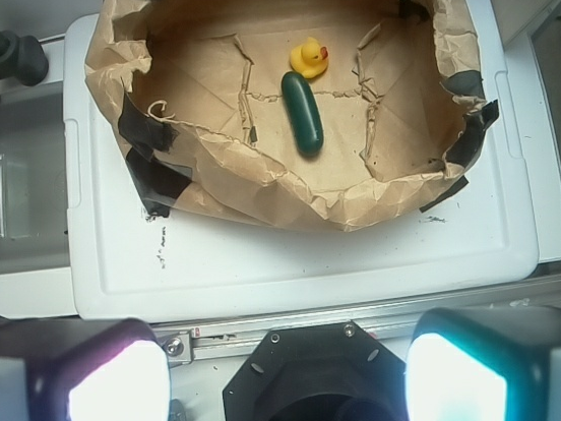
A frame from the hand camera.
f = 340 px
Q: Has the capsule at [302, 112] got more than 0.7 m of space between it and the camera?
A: no
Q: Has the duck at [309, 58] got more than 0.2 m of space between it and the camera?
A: yes
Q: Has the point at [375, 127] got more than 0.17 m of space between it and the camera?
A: yes
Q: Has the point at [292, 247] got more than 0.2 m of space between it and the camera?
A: yes
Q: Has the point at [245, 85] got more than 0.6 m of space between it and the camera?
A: no
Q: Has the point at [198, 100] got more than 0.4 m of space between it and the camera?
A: no
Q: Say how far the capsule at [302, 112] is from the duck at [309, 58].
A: 0.053 m
